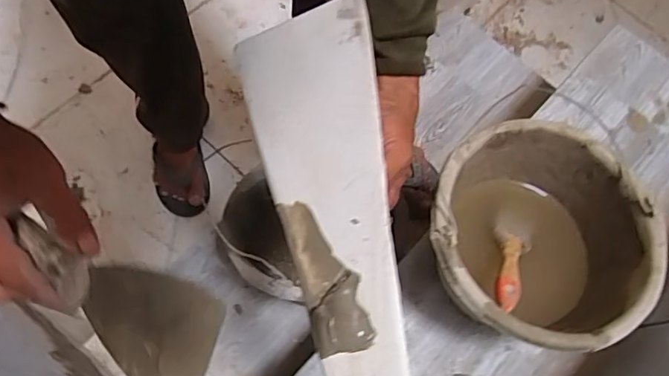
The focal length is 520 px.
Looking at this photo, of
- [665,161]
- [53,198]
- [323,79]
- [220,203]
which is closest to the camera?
[53,198]

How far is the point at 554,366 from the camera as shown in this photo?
0.610 meters

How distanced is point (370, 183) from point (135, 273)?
154mm

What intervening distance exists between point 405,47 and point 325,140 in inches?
4.71

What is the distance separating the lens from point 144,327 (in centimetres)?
30.7

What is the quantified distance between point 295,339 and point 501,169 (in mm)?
400

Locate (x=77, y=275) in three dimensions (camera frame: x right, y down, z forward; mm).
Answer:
(-159, 54, 318)

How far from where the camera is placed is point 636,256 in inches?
20.66

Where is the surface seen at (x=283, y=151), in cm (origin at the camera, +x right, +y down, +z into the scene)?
(-3.6, -2.6, 36.4)

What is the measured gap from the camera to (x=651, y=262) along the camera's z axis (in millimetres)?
509

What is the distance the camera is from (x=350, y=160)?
34.4cm

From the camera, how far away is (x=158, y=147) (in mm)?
1039

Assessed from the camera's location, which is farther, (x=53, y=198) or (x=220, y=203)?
(x=220, y=203)

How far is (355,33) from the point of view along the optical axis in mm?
365

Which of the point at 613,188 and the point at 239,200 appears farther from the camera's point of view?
the point at 239,200

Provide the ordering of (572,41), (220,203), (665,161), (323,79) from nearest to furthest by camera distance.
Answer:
(323,79), (665,161), (220,203), (572,41)

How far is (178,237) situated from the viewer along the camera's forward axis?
1.007 m

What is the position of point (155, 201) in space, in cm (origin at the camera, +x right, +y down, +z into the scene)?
(-36.2, 2.8, 104.4)

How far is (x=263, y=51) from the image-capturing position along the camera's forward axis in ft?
1.268

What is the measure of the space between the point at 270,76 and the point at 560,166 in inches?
14.92

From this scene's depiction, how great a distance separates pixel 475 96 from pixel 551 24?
495 mm

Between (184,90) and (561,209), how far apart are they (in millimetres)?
615

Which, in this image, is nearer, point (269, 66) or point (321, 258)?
point (321, 258)
